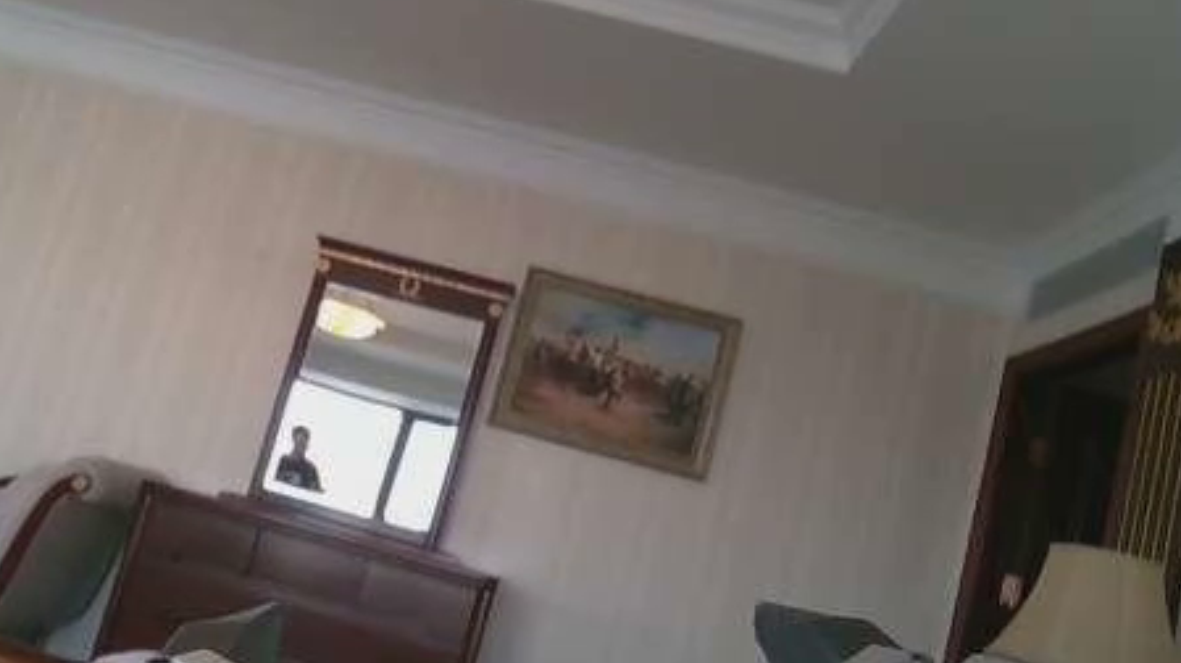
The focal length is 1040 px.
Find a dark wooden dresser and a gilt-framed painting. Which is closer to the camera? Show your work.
Dark wooden dresser: at (387, 616), depth: about 313.4 cm
Gilt-framed painting: at (614, 372), depth: about 369.1 cm
Compare the depths: 313.4 < 369.1
Closer to the camera: dark wooden dresser
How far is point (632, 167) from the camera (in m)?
3.789
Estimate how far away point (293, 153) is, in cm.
383.5
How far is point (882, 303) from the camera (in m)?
3.710
